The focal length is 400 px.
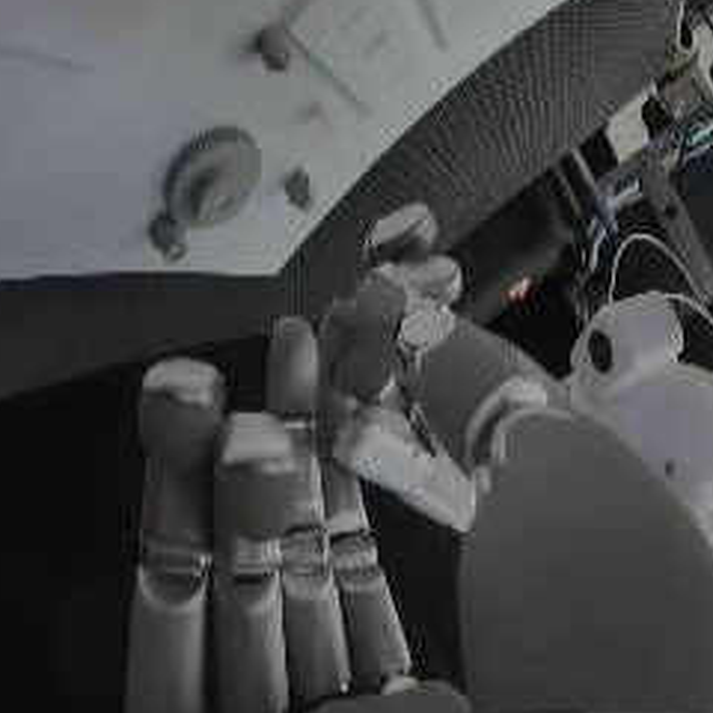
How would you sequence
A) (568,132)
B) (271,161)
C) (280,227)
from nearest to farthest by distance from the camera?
1. (271,161)
2. (280,227)
3. (568,132)

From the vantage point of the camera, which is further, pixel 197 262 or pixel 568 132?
pixel 568 132

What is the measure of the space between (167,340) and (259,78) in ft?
0.740

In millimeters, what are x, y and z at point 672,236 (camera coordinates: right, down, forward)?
(801, -294, 822)

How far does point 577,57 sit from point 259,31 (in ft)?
1.096

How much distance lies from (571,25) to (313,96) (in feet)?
0.796

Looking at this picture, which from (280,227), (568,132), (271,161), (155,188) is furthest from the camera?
(568,132)

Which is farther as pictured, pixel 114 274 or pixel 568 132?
pixel 568 132

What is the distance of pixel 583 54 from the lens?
335 millimetres

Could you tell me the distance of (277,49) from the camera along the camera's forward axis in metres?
0.173

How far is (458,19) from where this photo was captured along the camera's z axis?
0.229 metres

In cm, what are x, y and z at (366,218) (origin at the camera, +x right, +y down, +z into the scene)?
(0.9, -12.0, 42.7)

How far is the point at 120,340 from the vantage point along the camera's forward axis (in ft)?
0.987

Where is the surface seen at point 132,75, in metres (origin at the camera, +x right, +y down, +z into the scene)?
(-0.098, -0.100, 0.149)

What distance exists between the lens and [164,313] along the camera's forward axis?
32.1 cm

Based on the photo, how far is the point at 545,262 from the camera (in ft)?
4.533

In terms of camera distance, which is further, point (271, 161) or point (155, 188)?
point (271, 161)

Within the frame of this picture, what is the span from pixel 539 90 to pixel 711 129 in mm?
817

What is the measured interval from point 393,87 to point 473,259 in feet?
4.020

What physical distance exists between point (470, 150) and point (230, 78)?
1.007 feet

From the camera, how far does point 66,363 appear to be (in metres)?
0.266

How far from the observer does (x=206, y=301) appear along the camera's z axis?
1.166ft

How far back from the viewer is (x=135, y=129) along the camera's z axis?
172 millimetres
